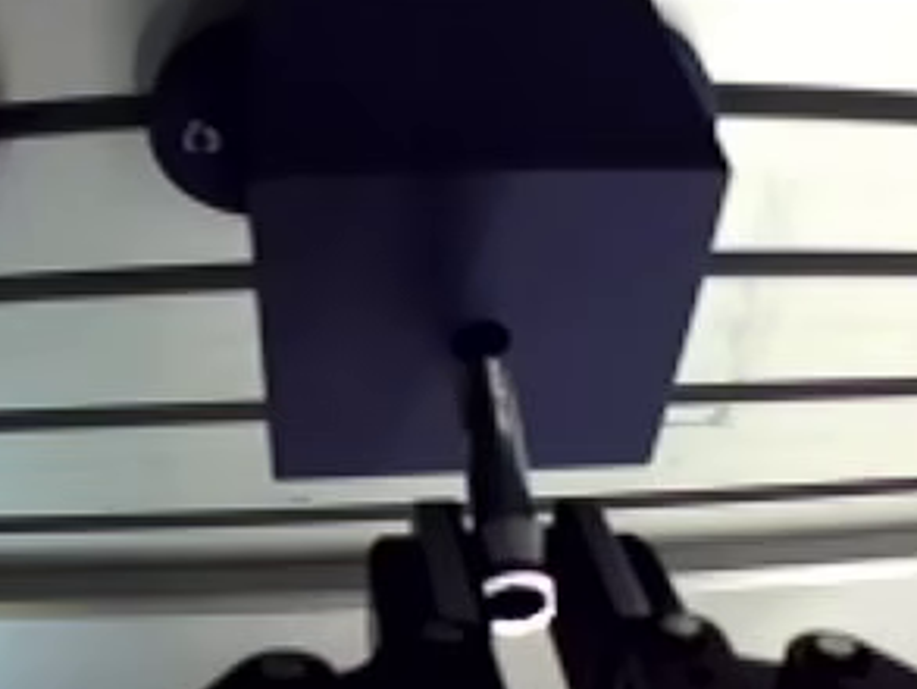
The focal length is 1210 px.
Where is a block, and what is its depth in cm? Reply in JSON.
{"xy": [445, 139], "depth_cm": 17.8}
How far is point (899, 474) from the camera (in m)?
0.352
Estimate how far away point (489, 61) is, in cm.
19.0
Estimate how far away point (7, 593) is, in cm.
38.1
